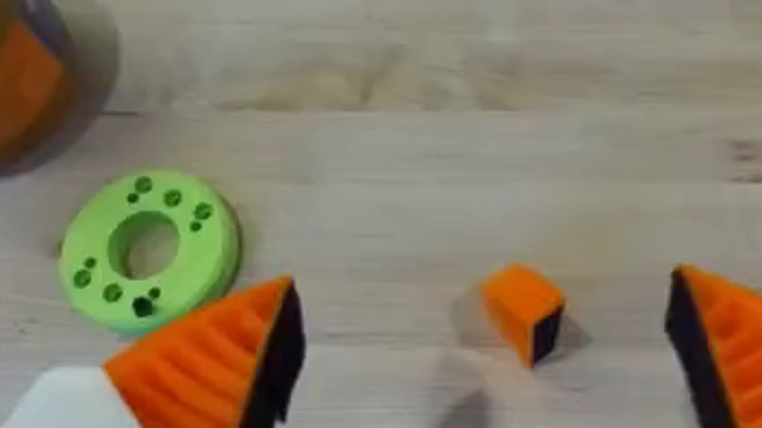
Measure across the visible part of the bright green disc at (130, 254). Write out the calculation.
Physical size ~ 9.4 cm
Edge pixels: (64, 288), (231, 205)
Apparent size = sqrt((231 - 64)**2 + (288 - 205)**2) = 186 px
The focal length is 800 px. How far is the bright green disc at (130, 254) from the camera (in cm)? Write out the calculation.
Depth = focal length * physical size / apparent size = 800 * 9.4 / 186 = 40.4 cm
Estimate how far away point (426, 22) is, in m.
0.483
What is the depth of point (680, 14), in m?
0.478
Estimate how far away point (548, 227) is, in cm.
43.2
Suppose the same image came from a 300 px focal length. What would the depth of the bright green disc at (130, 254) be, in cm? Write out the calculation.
Depth = focal length * physical size / apparent size = 300 * 9.4 / 186 = 15.2 cm
